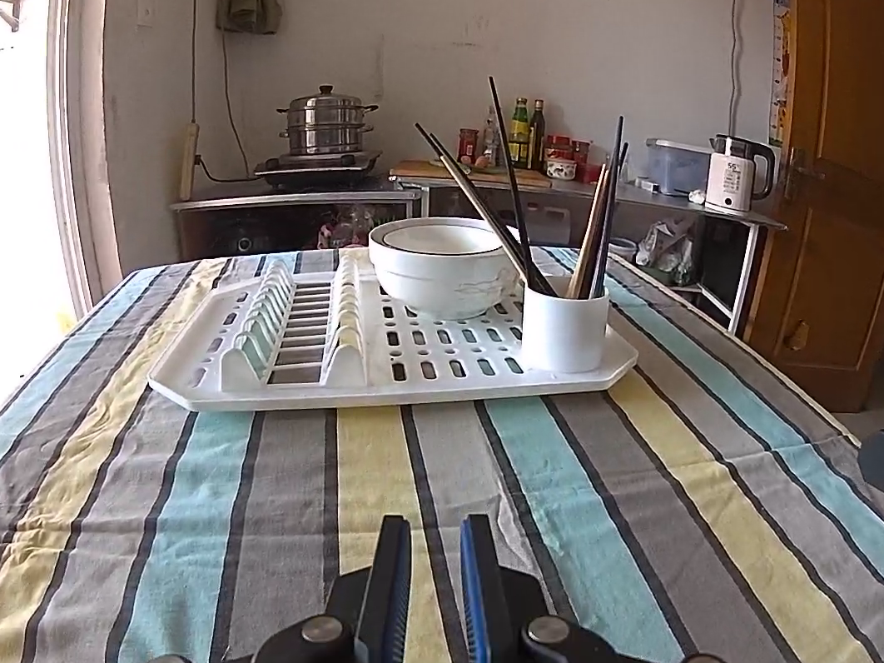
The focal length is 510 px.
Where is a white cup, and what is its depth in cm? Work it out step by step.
Position in the image: (563, 332)
Edge pixels: (522, 328), (605, 336)
Apparent size = sqrt((605 - 522)^2 + (336 - 328)^2) = 83 px
Physical size ≈ 6.6 cm
Distance = focal length * physical size / apparent size = 510 * 6.6 / 83 = 40.6 cm
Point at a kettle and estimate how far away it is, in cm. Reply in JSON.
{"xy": [730, 190], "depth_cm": 124.0}
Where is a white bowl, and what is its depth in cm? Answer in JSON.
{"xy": [448, 268], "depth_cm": 42.5}
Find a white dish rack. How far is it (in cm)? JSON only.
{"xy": [277, 340], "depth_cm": 43.2}
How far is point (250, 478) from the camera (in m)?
0.287
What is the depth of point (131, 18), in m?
0.856
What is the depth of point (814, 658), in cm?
17.7
